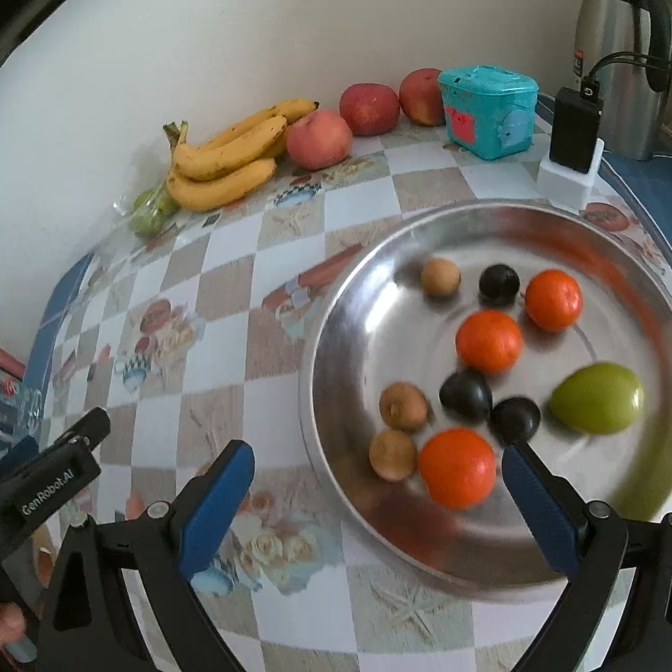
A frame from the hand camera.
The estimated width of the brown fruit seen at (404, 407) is 26 millimeters.
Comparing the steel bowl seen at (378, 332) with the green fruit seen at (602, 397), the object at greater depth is the steel bowl.
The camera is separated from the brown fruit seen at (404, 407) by 158 millimeters.
